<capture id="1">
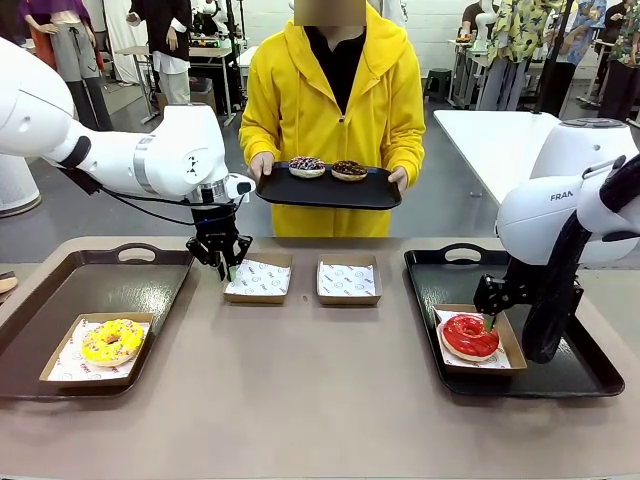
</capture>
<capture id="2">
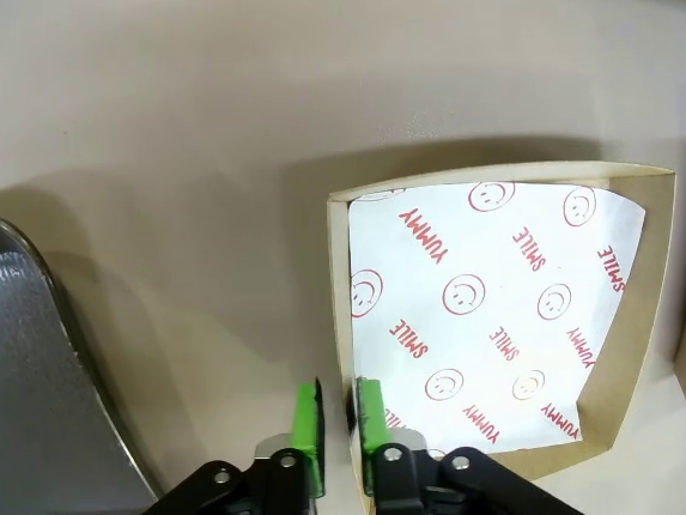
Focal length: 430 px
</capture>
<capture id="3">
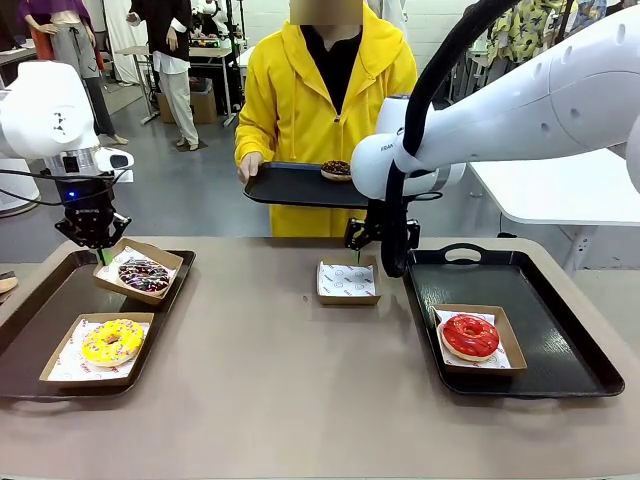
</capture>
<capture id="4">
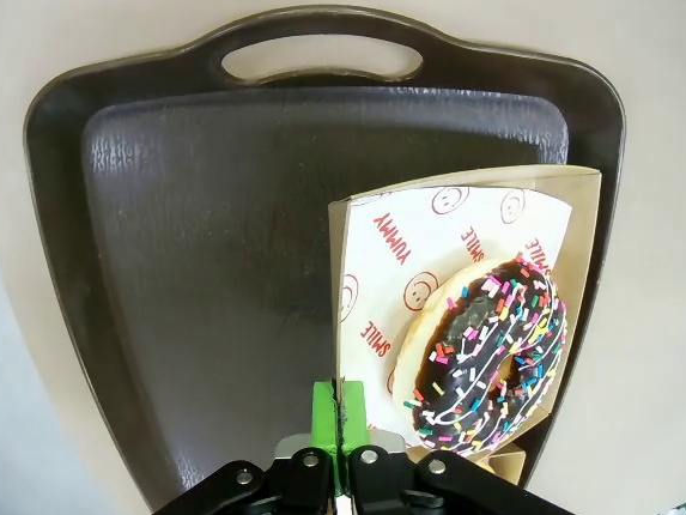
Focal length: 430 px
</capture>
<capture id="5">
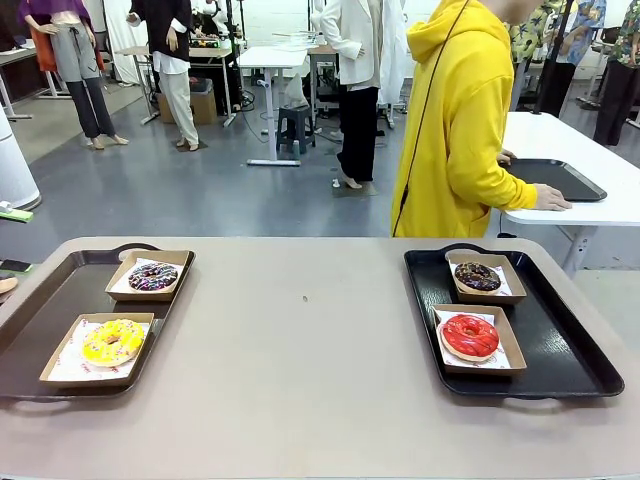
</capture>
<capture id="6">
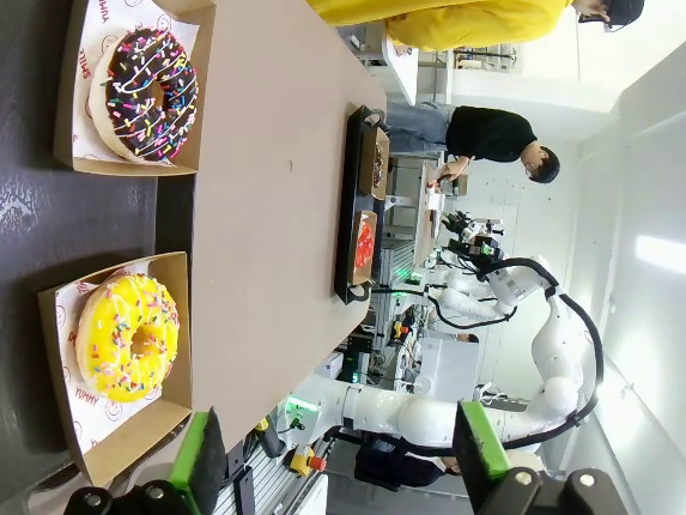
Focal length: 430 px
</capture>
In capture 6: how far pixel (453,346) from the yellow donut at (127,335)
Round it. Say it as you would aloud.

two hundred forty-four centimetres

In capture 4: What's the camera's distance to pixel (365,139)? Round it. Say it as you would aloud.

twenty centimetres

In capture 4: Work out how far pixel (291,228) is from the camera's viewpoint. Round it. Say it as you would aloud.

twenty-one centimetres

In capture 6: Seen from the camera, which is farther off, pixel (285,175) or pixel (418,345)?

pixel (418,345)

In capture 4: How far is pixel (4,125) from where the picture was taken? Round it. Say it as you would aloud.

eighteen centimetres

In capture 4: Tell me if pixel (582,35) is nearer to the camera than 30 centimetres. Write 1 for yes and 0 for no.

1

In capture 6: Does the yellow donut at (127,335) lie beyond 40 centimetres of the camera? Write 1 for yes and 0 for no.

0

